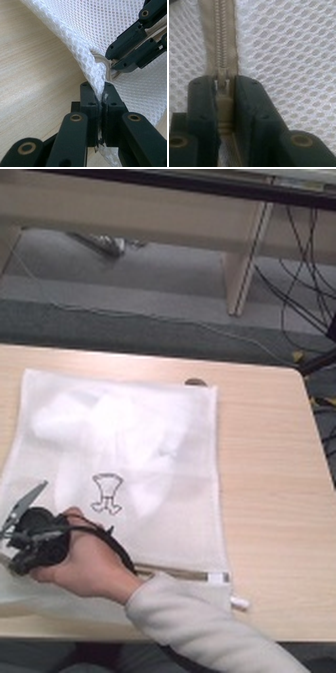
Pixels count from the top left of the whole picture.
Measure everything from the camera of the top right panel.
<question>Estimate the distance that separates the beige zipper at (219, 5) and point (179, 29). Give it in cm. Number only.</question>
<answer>2</answer>
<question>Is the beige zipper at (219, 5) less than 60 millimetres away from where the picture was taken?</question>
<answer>no</answer>
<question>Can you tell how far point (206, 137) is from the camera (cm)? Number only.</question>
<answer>7</answer>
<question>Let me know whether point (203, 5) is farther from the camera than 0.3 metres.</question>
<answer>no</answer>
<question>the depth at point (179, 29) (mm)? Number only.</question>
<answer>105</answer>
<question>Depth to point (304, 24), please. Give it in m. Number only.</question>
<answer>0.11</answer>
